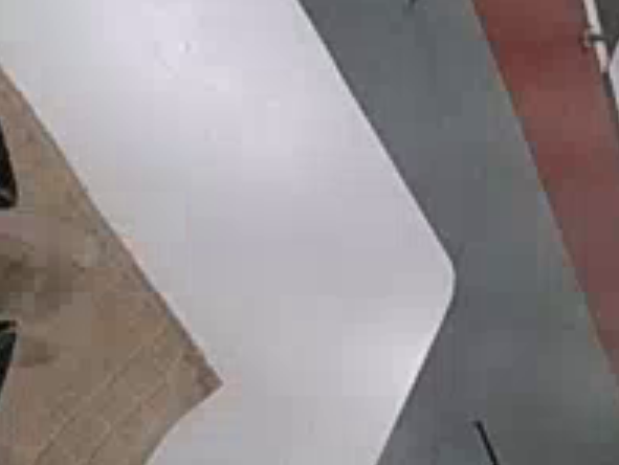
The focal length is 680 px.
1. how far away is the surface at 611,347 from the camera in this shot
13.5ft.
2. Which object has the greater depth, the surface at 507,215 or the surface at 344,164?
The surface at 507,215.
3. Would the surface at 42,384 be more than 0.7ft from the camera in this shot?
Yep.
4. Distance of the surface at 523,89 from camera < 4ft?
Nope.
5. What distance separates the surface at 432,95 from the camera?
7.7ft.
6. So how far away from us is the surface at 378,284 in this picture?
2.3ft.
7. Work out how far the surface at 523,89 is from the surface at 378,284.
7.9ft.
